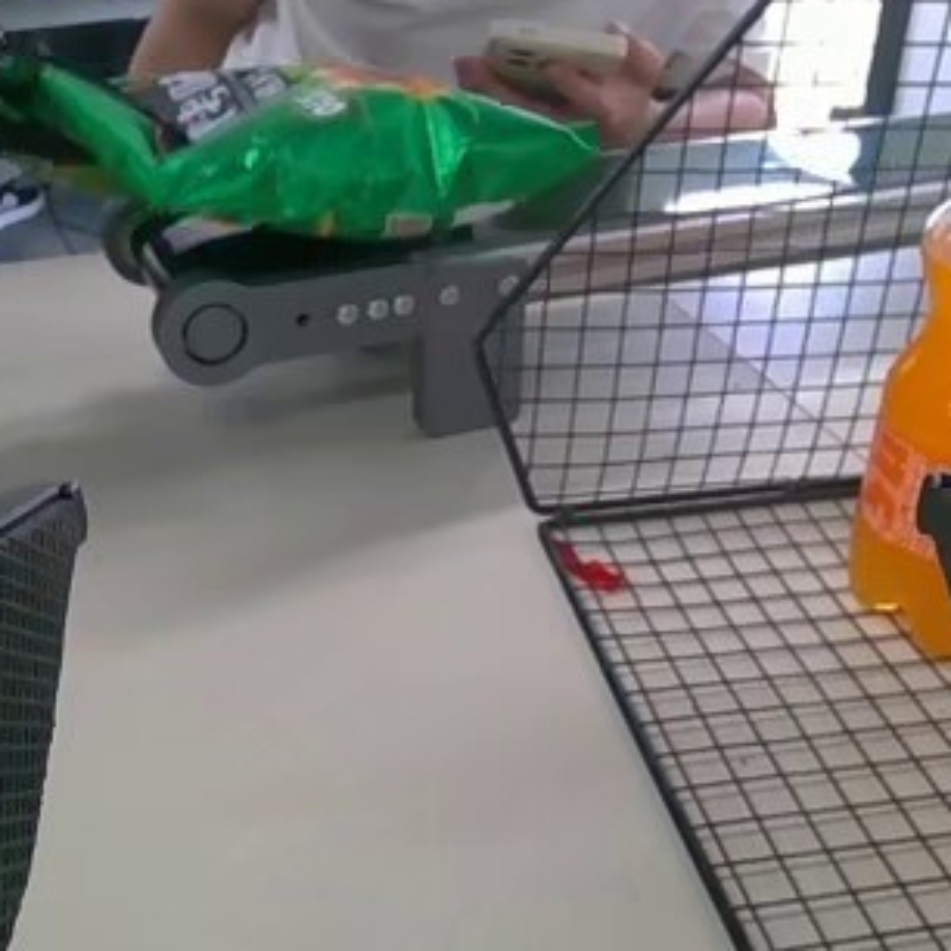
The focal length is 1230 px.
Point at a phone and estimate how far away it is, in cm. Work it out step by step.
Position in the image: (520, 51)
Edges: (485, 54), (617, 72)
Size in the image = sqrt((617 - 485)**2 + (72 - 54)**2) = 133 px
Actual size ~ 8.7 cm
Distance = focal length * actual size / size in the image = 1230 * 8.7 / 133 = 80.5 cm
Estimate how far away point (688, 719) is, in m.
0.32
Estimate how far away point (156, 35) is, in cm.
94.4
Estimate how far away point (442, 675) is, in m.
0.34
